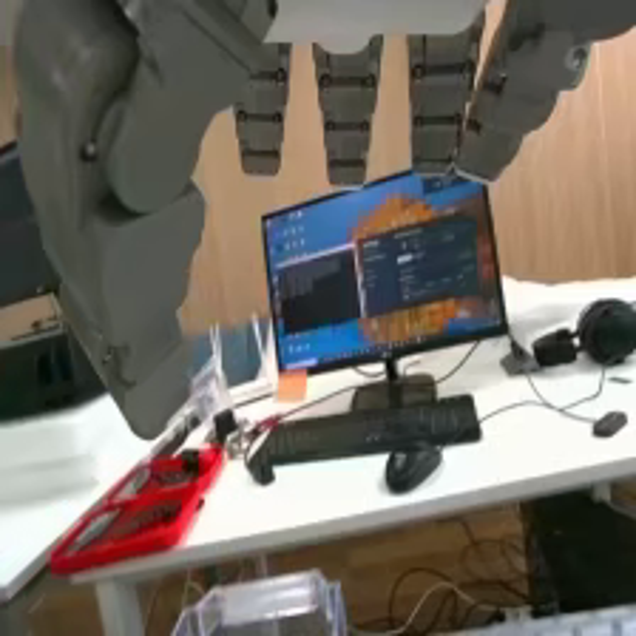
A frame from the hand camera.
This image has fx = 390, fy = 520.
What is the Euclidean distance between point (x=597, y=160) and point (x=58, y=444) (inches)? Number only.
109.5
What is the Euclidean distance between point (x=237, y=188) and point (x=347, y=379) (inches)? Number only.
72.9
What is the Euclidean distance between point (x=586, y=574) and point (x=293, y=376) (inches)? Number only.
26.0
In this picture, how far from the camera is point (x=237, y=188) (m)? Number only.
2.693
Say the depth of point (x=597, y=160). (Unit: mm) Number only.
2273
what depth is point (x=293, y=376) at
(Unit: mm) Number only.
958
